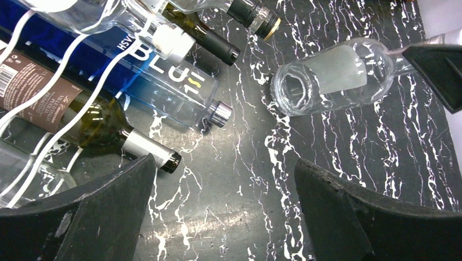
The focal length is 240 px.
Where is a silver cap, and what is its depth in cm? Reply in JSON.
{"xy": [223, 111], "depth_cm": 32.8}
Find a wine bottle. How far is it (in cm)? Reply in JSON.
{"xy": [103, 129], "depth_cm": 26.4}
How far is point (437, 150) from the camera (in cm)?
56.4
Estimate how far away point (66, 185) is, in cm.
25.6
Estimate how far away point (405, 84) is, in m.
0.56
